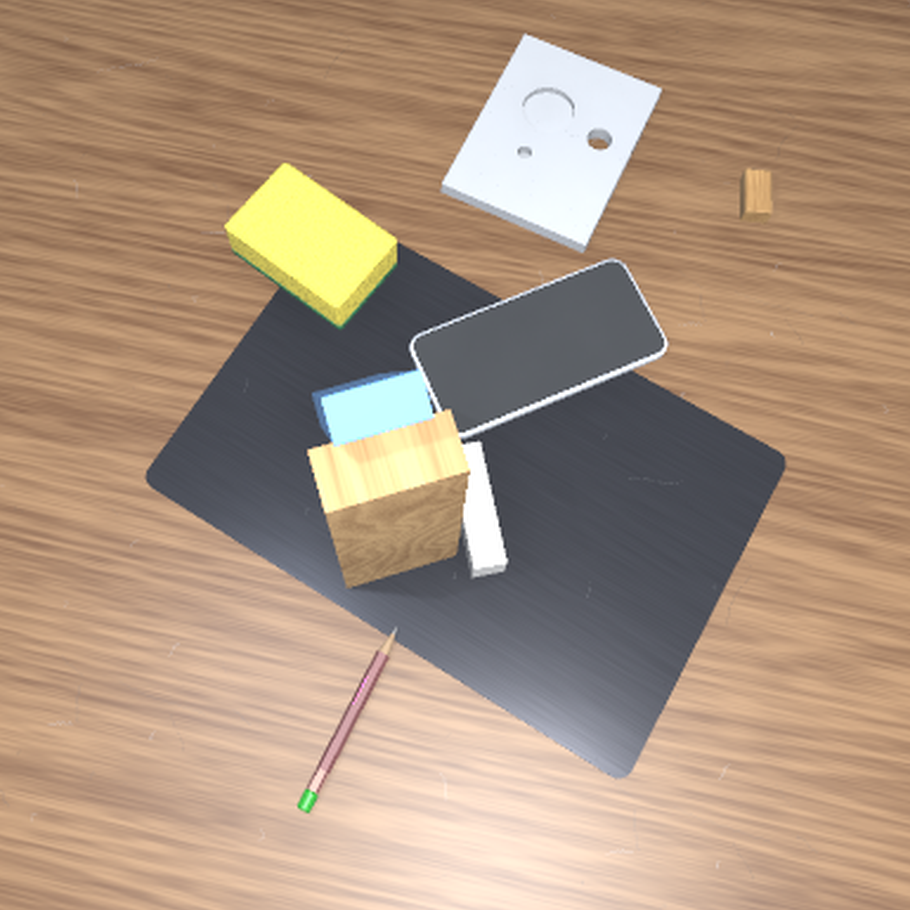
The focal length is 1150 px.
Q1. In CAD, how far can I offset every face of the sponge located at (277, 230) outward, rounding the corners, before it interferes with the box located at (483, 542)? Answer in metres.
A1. about 0.111 m

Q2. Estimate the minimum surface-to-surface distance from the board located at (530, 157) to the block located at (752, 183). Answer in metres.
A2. about 0.075 m

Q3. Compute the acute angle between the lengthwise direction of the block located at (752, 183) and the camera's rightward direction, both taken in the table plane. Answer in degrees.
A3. about 85°

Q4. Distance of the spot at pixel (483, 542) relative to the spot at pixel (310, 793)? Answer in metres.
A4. about 0.169 m

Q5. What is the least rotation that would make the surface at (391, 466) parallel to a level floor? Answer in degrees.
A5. about 0°

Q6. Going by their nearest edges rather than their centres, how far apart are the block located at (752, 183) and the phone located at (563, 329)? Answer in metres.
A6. about 0.090 m

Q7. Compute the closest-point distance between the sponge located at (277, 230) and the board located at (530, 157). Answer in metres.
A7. about 0.062 m

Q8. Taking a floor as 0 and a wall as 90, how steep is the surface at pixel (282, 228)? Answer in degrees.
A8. about 0°

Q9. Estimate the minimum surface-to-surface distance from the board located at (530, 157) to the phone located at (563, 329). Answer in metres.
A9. about 0.013 m

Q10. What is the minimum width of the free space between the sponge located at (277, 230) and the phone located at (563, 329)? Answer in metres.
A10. about 0.042 m

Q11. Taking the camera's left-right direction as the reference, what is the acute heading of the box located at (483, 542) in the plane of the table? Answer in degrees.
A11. about 78°

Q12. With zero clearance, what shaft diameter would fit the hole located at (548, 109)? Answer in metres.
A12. about 0.037 m

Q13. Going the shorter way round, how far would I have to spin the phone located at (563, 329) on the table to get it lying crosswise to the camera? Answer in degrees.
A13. about 24°

